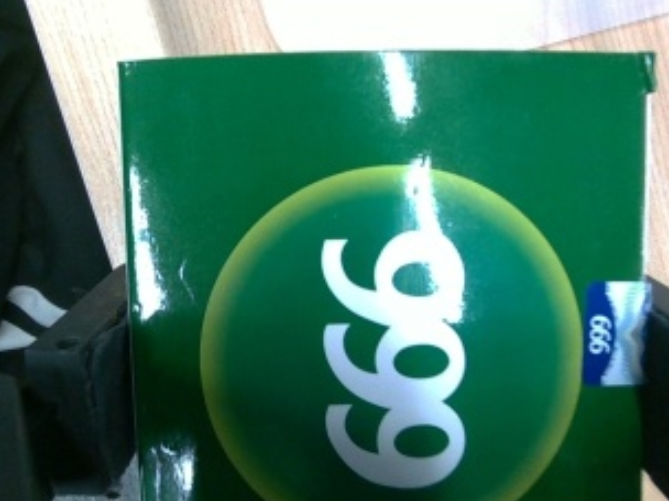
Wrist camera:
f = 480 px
Query: The spot at (566,218): more than 15 centimetres from the lens or not? Reply YES or NO.
Result: NO
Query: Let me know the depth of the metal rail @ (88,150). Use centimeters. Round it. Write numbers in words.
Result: not in view
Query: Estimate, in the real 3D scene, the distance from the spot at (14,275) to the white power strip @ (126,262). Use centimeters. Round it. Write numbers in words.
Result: white power strip not found
Query: Tell me how far it is between the spot at (232,422) and the spot at (373,106). Use centimeters. Round it. Write numbers in words.
Result: five centimetres
Query: If I'm looking through this camera, how far away is the glossy green box @ (390,313)? Use centimeters. Round it. Write numbers in words.
Result: seven centimetres
